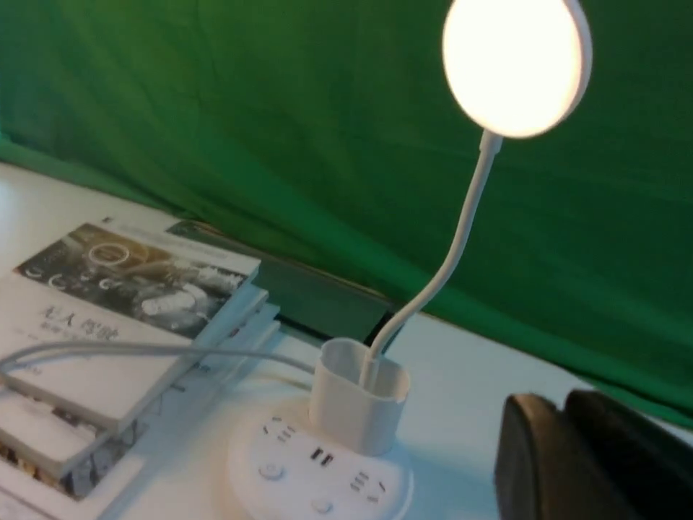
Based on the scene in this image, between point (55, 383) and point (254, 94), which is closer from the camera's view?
point (55, 383)

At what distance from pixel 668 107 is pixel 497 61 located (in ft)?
0.837

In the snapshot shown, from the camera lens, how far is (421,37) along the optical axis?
0.595m

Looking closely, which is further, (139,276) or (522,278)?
(522,278)

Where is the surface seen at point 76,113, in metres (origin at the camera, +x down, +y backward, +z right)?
(-0.180, -0.785, -0.330)

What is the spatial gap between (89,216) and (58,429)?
352 mm

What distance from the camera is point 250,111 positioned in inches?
27.36

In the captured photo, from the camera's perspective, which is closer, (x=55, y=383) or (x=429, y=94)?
(x=55, y=383)

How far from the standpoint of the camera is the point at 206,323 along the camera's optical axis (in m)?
0.555

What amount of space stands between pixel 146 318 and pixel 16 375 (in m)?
0.114

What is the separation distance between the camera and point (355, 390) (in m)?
0.453

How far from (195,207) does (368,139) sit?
23.4 centimetres

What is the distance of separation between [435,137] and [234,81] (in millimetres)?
223

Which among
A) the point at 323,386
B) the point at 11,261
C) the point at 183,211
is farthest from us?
the point at 183,211

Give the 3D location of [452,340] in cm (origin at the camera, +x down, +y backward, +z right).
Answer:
(8.1, -66.6, 10.7)

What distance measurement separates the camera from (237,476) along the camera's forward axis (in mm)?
440

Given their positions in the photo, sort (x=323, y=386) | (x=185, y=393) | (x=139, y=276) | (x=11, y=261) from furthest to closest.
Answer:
(x=11, y=261)
(x=139, y=276)
(x=185, y=393)
(x=323, y=386)

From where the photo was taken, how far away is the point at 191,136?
2.400 feet

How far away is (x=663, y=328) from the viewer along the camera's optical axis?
2.011ft

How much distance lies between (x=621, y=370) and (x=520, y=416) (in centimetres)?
57.9

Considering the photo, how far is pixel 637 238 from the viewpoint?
59.3 centimetres

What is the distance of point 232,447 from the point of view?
0.462 meters

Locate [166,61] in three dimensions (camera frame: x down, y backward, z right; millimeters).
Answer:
(-218, -712, -198)
